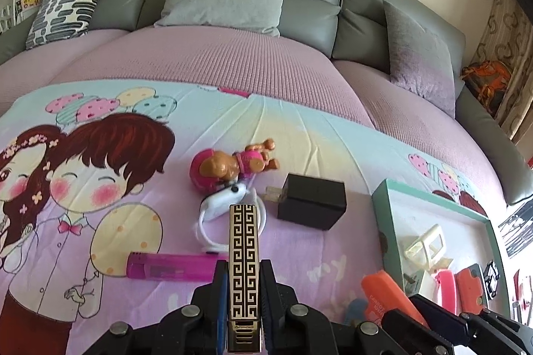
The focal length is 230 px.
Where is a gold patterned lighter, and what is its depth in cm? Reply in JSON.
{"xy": [243, 261], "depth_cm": 11.1}
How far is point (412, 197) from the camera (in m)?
0.221
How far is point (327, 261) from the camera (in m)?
0.185
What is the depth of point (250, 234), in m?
0.119
